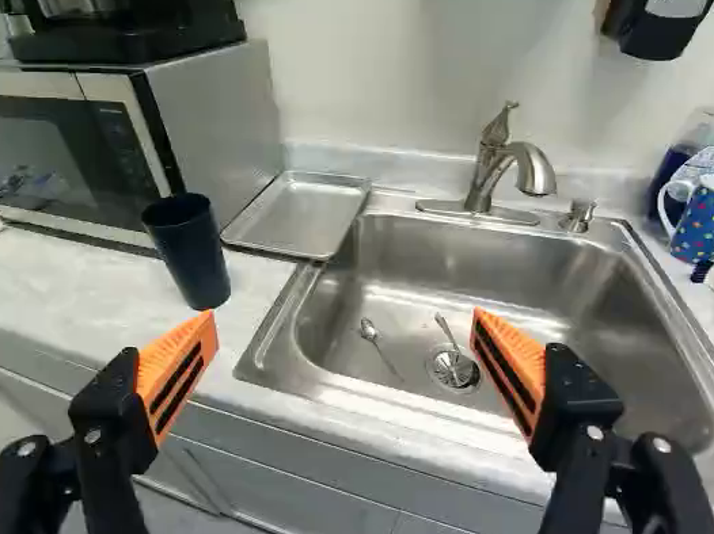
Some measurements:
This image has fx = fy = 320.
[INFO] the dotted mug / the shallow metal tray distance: 73.7 centimetres.
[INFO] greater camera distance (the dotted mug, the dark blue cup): The dotted mug.
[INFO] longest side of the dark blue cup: 18.0 centimetres.
